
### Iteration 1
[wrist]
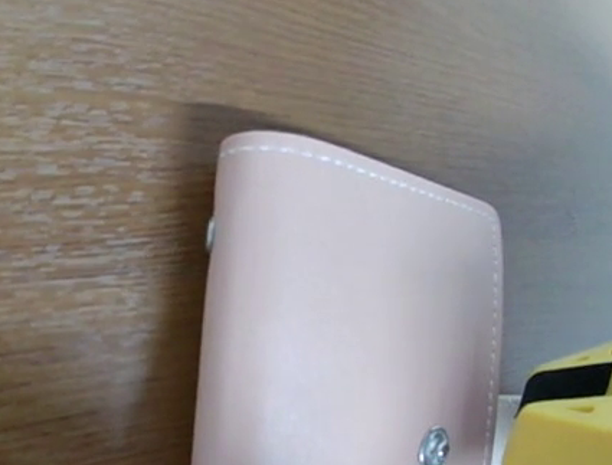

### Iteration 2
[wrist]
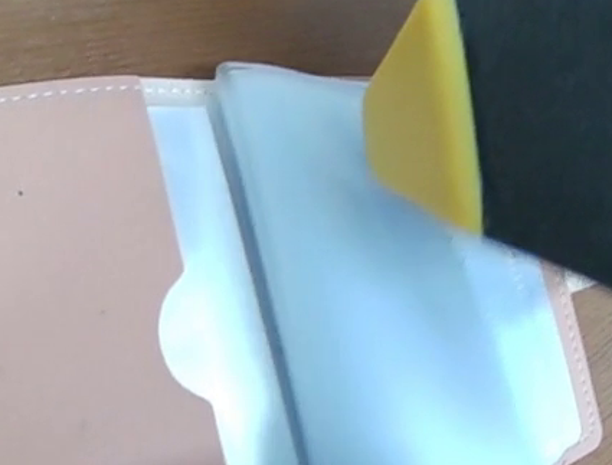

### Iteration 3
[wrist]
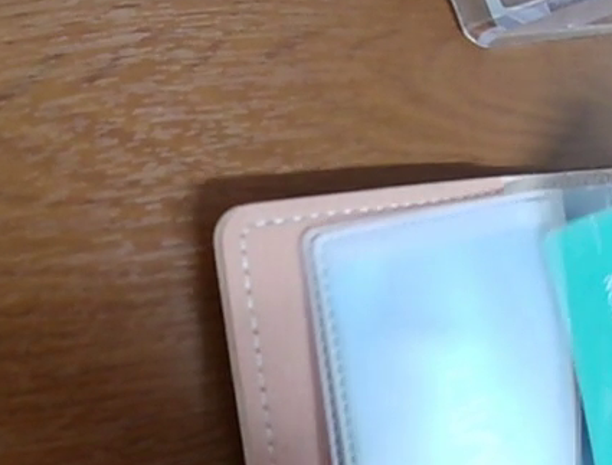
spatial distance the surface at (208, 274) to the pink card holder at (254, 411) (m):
0.022
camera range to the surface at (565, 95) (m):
0.127
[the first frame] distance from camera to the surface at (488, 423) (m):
0.129
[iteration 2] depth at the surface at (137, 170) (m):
0.114
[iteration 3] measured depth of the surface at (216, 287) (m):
0.091
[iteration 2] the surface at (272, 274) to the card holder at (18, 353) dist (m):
0.050
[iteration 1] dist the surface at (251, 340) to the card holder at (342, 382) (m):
0.019
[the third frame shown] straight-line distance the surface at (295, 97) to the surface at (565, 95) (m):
0.069
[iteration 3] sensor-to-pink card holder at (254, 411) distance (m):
0.089
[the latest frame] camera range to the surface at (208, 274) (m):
0.091
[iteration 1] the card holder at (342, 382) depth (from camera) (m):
0.105
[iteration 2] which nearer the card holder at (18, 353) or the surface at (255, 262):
card holder at (18, 353)
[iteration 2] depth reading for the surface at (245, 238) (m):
0.119
